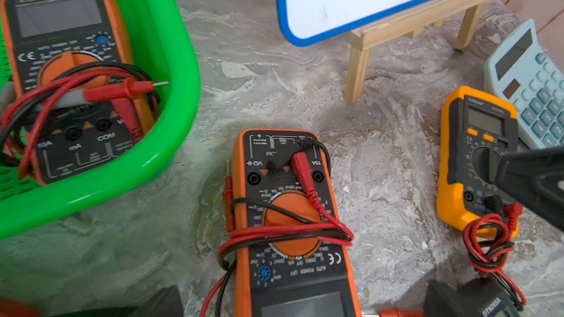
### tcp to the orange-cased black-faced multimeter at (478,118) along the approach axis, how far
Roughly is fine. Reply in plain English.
Along the tool axis, the orange-cased black-faced multimeter at (478,118) sits beyond the tool tip by 7 in.

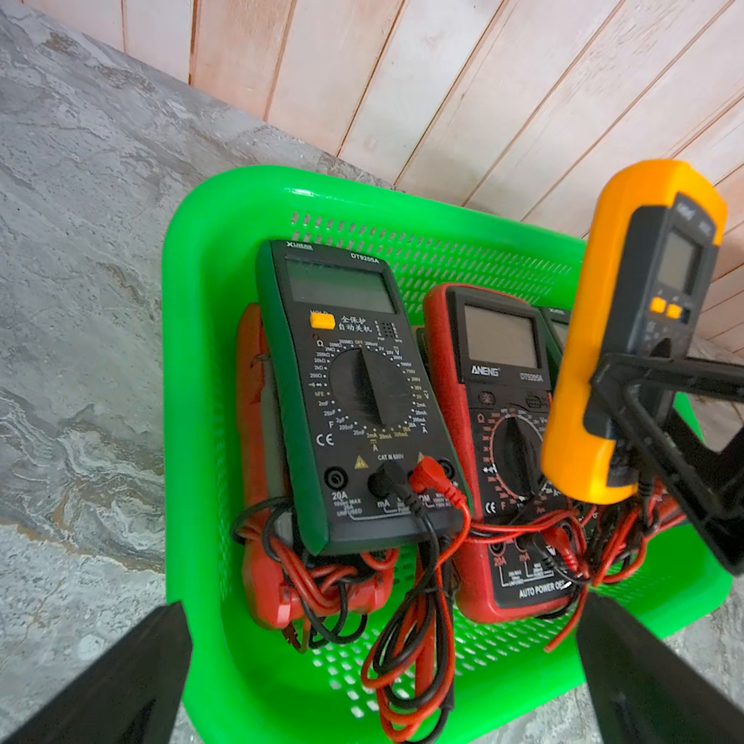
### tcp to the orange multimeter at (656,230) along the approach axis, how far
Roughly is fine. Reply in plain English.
Along the tool axis, the orange multimeter at (656,230) sits beyond the tool tip by 4 in.

